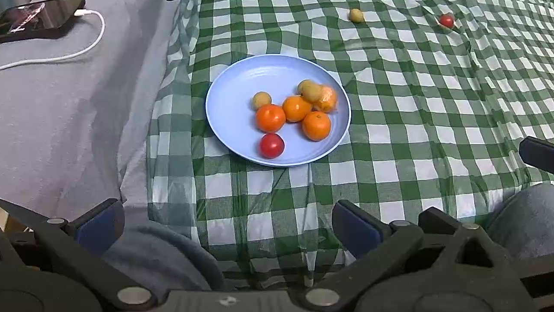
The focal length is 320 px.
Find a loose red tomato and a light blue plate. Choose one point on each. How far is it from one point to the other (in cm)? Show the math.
Loose red tomato: at (446, 21), depth ≈ 53.6 cm
Light blue plate: at (235, 91), depth ≈ 46.3 cm
Offset in the image plane ≈ 47.7 cm
Depth offset = 53.6 - 46.3 = 7.3 cm
Distance = sqrt(offset in the image plane^2 + depth offset^2) = sqrt(47.7^2 + 7.3^2) = 48.3 cm
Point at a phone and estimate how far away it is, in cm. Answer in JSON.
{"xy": [34, 19], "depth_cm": 34.9}
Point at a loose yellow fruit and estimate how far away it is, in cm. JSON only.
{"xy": [356, 14], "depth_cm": 55.9}
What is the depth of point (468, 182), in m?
0.349
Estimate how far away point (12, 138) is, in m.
0.262
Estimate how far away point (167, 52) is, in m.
0.534
